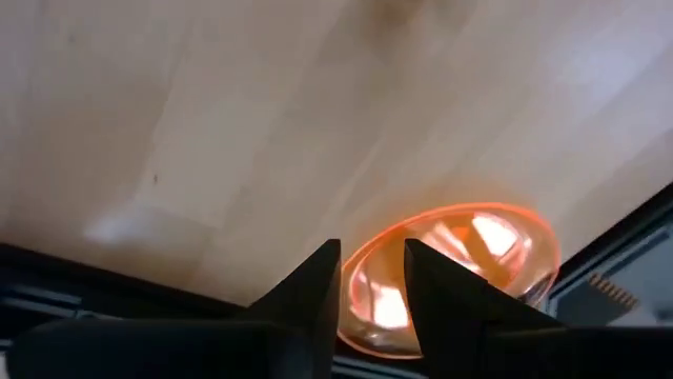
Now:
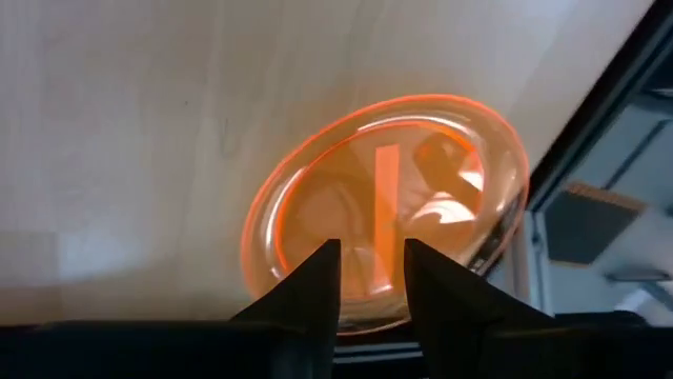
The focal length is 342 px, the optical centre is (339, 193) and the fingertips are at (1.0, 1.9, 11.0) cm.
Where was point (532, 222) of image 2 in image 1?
[547, 306]
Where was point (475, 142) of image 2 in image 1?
[523, 238]
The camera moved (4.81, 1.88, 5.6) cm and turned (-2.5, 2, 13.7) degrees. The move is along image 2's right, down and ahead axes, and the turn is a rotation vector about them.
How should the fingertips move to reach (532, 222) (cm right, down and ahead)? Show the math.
Match in image 1: (547, 306)
Lens distortion: small, but the shift is too small to rely on once the turn is undone
Depth by eye ≈ 23.7 cm
Right of the camera ≈ 13.5 cm
Down from the camera ≈ 2.1 cm
Offset = (right, down, depth) - fingertips = (13.5, 2.1, 23.7) - (1.0, 1.9, 11.0) = (12.5, 0.2, 12.7) cm
Between the fingers? no
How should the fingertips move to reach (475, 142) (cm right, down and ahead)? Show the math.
Match in image 1: (523, 238)
Lens distortion: small
Without the rotation = (523, 238) rotated by (2.5, -2, -13.7) degrees = (511, 180)
Shift in y = 180 - 142 = 38 px
Pixels from centre = 180 - 193 = -13 px
Depth = (focal length * move down - pixels from centre * move ahead) / shift = (342 * 1.88 - (-13) * 5.6) / 38 = (642.96 - (-72.8)) / 38 = 715.76 / 38 = 18.8 cm
Right of the camera = (x - centre x) * depth / focal length = (475 - 339) * 18.8 / 342 = 7.5 cm
Down from the camera = (y - centre y) * depth / focal length = (142 - 193) * 18.8 / 342 = -2.8 cm
Offset = (right, down, depth) - fingertips = (7.5, -2.8, 18.8) - (1.0, 1.9, 11.0) = (6.5, -4.7, 7.8) cm
Between the fingers? no
